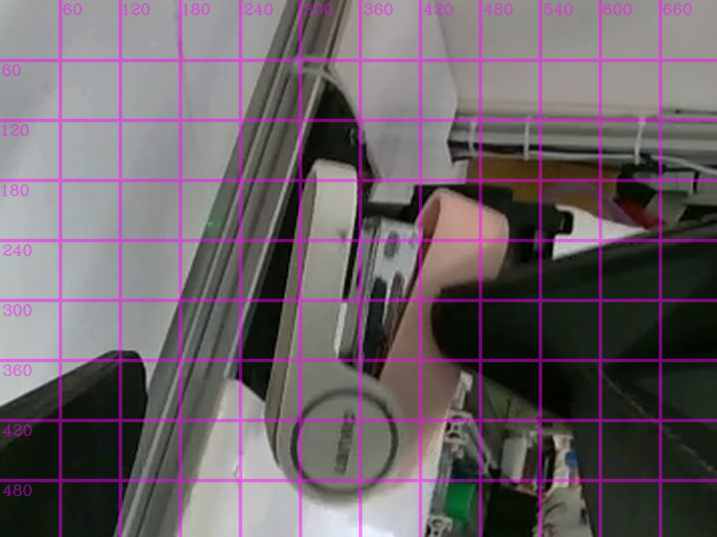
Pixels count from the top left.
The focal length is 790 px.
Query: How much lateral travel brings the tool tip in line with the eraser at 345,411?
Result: Close to 0.2cm to the left.
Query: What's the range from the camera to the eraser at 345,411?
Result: Looks like 16.3cm.
